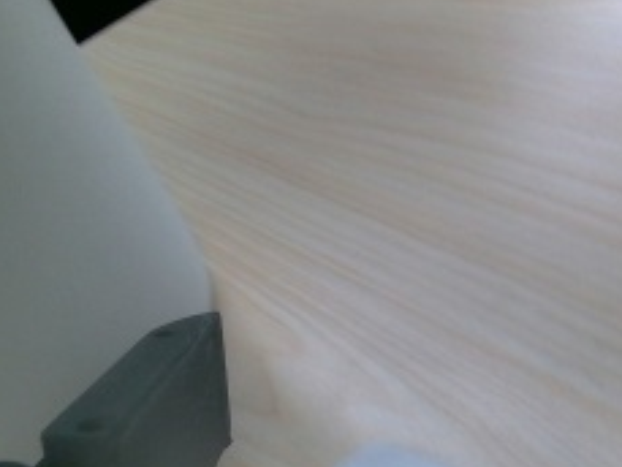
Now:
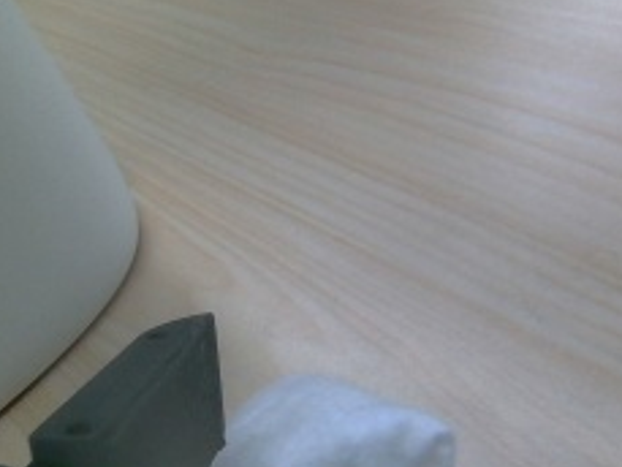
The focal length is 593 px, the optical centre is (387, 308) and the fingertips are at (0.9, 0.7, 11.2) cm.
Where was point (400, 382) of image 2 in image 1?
[470, 448]
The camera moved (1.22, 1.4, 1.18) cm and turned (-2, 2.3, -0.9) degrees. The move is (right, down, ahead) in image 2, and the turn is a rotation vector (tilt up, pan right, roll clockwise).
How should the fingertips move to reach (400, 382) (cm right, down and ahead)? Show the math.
Same point in image 1: (470, 448)
Lens distortion: small
Without the rotation = (470, 448) rotated by (2, -2.3, 0.9) degrees = (443, 427)
Disparity in y = 427 − 382 = 45 px
Pixels from centre = 427 − 308 = 119 px
Depth = (focal length × move down − pixels from centre × move ahead) / disparity = (593 × 1.4 − 119 × 1.18) / 45 = (830.2 − 140.42) / 45 = 689.78 / 45 = 15.3 cm
Right of the camera = (x − centre x) × depth / focal length = (400 − 387) × 15.3 / 593 = 0.3 cm
Down from the camera = (y − centre y) × depth / focal length = (382 − 308) × 15.3 / 593 = 1.9 cm
Offset = (right, down, depth) − fingertips = (0.3, 1.9, 15.3) − (0.9, 0.7, 11.2) = (-0.6, 1.2, 4.1) cm
Between the fingers? no
